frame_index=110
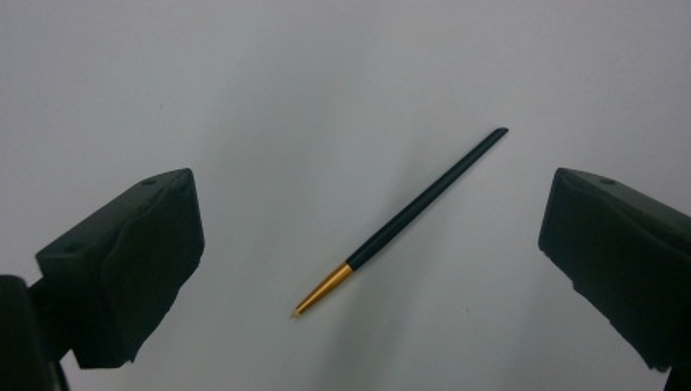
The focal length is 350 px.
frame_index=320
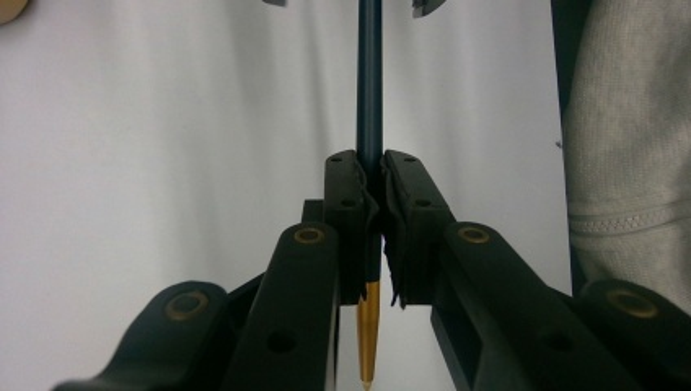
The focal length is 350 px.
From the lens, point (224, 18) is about 6.7 in away.
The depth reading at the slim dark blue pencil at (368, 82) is 3.6 in.
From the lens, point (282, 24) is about 6.7 in away.
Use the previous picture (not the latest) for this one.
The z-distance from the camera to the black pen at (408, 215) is 7.2 in.
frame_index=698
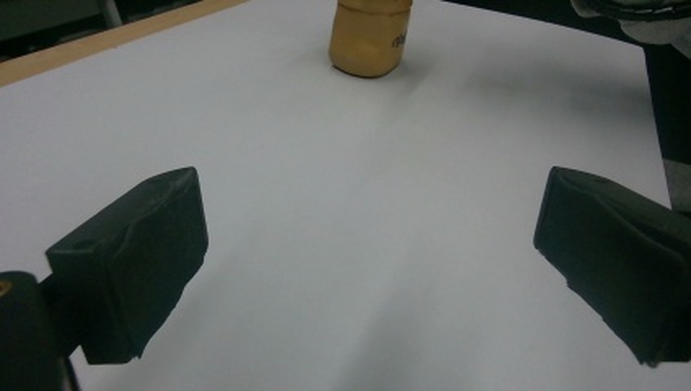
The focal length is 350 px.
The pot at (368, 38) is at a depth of 12.5 in.
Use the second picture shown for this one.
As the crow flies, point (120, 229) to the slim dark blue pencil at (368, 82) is 6.2 in.
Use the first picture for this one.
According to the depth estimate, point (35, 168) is 8.2 in from the camera.
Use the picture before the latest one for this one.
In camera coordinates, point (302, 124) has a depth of 6.8 in.
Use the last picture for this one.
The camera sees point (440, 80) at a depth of 13.9 in.
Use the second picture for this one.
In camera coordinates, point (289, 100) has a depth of 6.8 in.
